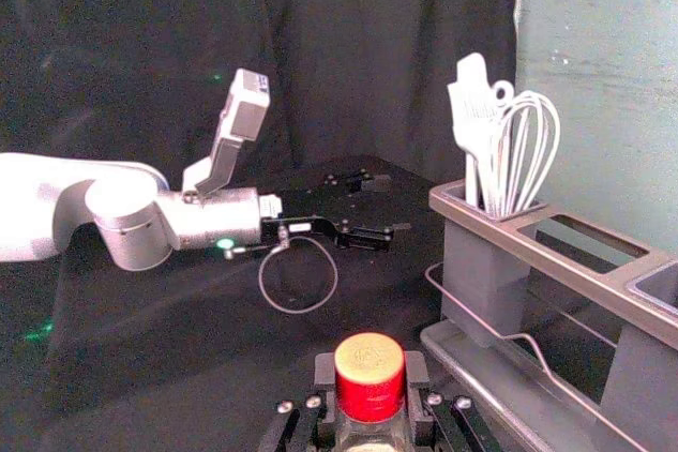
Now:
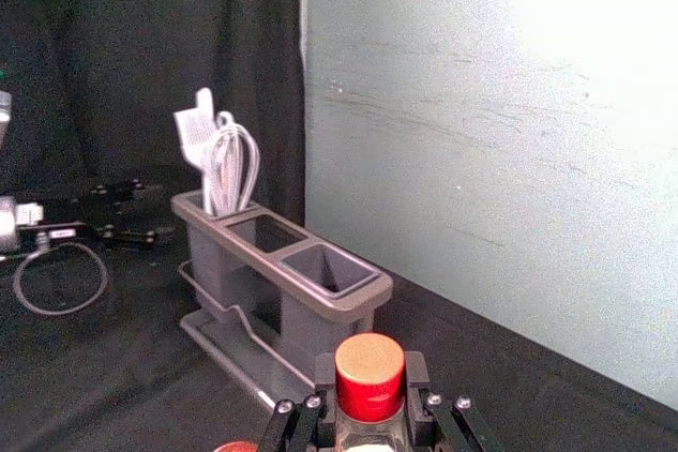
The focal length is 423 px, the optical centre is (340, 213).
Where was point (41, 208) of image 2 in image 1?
[279, 200]
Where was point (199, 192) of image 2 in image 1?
[460, 184]
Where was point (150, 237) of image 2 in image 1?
[387, 234]
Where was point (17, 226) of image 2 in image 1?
[261, 219]
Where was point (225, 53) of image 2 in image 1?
[428, 30]
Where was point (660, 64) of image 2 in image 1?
out of view
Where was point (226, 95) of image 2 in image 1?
[427, 78]
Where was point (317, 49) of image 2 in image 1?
[536, 15]
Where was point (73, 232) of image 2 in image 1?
[309, 227]
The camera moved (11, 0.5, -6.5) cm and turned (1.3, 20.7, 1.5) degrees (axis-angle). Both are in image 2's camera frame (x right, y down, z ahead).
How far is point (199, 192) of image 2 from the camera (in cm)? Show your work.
Match in image 1: (460, 184)
Lens distortion: small
Corrected for the turn = (460, 184) rotated by (-1.3, -20.7, -1.5) degrees = (303, 194)
Disparity in x = 303 − 199 = 104 px
Pixels from centre = 303 − 340 = -37 px
Depth = (focal length × move right − pixels from centre × move ahead) / disparity = (423 × 11 − (-37) × (-6.5)) / 104 = (4653 − 240.5) / 104 = 4412.5 / 104 = 42.4 cm
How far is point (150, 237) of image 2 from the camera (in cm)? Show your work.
Match in image 1: (387, 234)
Lens distortion: small
Corrected for the turn = (387, 234) rotated by (-1.3, -20.7, -1.5) degrees = (232, 245)
Disparity in x = 232 − 150 = 82 px
Pixels from centre = 232 − 340 = -108 px
Depth = (focal length × move right − pixels from centre × move ahead) / disparity = (423 × 11 − (-108) × (-6.5)) / 82 = (4653 − 702) / 82 = 3951 / 82 = 48.2 cm
